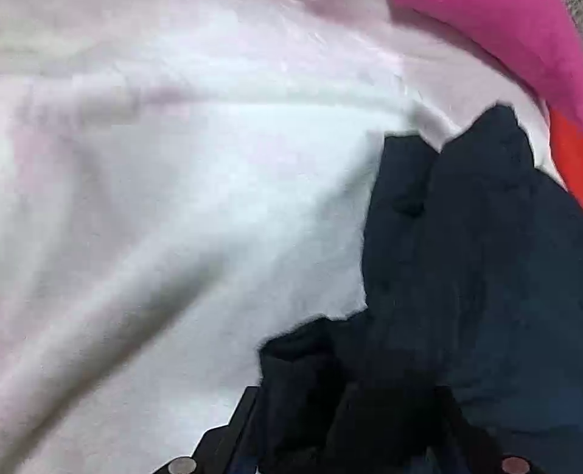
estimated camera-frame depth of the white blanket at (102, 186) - 14.7 cm
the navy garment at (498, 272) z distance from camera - 16.6 cm
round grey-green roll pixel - not in frame
